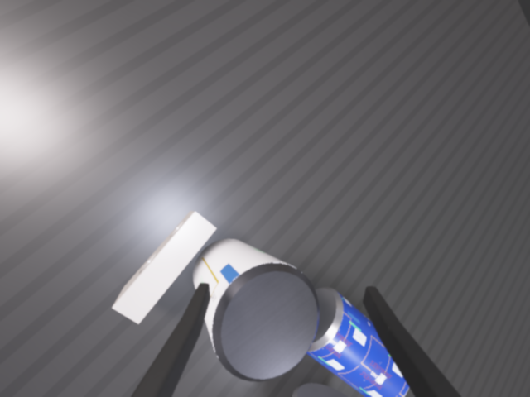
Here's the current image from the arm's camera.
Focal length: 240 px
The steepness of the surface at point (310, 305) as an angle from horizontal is 0°.
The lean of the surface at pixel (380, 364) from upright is 86°.
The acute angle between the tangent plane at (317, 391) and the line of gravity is 0°.
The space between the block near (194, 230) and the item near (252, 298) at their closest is 0.011 m.
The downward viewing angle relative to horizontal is 69°.
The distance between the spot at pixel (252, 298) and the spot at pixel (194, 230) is 0.084 m.
